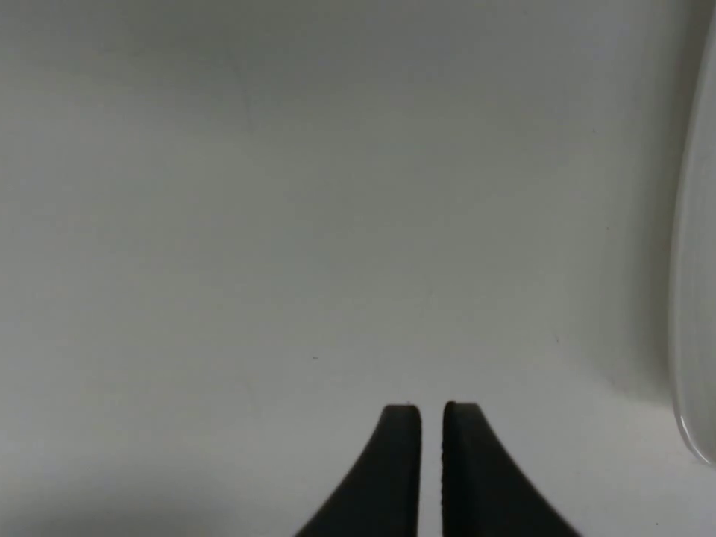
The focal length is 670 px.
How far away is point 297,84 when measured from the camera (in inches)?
7.25

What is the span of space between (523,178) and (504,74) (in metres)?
0.03

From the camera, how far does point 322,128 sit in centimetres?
18.8

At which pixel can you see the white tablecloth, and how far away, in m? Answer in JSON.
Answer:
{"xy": [224, 224], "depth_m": 0.187}

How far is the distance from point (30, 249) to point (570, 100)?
157mm

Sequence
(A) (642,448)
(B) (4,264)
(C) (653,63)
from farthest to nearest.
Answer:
1. (A) (642,448)
2. (C) (653,63)
3. (B) (4,264)

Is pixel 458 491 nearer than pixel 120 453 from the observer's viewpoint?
Yes

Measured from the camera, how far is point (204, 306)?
0.19 metres

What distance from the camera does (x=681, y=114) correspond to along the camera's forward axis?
0.696 ft

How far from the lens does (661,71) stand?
208mm

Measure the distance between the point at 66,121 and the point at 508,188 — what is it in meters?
0.12

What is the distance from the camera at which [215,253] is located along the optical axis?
0.19 metres

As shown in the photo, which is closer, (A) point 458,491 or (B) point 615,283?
(A) point 458,491

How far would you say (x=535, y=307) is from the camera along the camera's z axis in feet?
0.71

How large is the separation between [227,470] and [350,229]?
8.0 cm

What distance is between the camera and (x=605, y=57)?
0.20 m

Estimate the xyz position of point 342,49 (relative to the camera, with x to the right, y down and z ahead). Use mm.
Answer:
(-4, -60, 185)

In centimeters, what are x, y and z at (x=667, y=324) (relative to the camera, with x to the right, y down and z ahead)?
(10.8, 2.0, 22.8)
